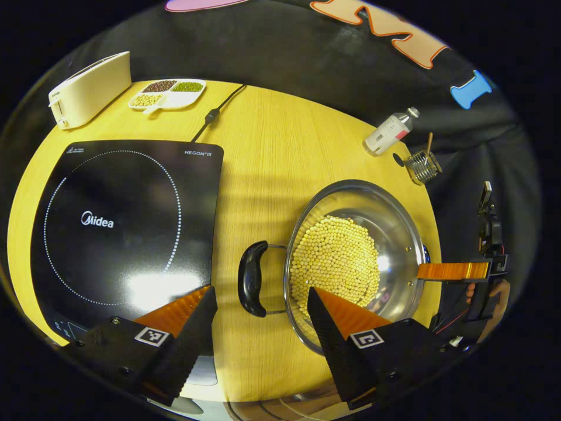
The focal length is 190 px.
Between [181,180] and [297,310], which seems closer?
[181,180]

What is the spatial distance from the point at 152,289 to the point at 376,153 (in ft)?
1.70

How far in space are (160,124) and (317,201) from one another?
0.991ft

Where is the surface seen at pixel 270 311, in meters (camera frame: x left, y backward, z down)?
(0.010, -0.199, 0.142)

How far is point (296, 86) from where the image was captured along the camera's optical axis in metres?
0.38

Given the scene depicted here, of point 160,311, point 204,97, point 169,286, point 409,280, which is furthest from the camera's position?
point 204,97

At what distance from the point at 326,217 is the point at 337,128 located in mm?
291

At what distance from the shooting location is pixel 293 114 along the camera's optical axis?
14.67 inches

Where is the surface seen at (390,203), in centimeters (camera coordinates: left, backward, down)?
(-17.1, -25.5, -1.3)

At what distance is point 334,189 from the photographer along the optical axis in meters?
0.21

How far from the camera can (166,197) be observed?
16.8 cm

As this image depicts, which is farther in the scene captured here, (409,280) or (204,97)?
(204,97)

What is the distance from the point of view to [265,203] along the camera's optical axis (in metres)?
0.26

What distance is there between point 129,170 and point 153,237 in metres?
0.10

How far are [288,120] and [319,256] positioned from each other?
0.31m

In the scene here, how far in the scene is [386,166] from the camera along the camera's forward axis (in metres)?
0.44

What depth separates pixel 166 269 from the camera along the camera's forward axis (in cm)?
14.1

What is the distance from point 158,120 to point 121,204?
0.713ft

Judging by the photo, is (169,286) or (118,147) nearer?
(169,286)

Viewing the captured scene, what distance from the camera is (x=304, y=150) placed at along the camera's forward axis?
1.097 ft

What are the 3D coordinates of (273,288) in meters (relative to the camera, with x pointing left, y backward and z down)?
(0.008, -0.220, 0.113)

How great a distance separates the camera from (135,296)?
0.12m

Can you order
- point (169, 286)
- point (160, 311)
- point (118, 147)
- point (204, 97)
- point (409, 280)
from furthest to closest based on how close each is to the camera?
point (204, 97), point (409, 280), point (118, 147), point (169, 286), point (160, 311)
